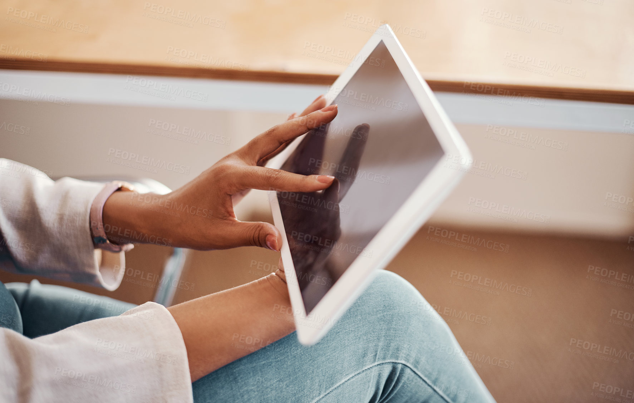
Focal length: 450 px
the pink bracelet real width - 2.3in
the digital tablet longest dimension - 7.5in
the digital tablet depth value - 11.1in
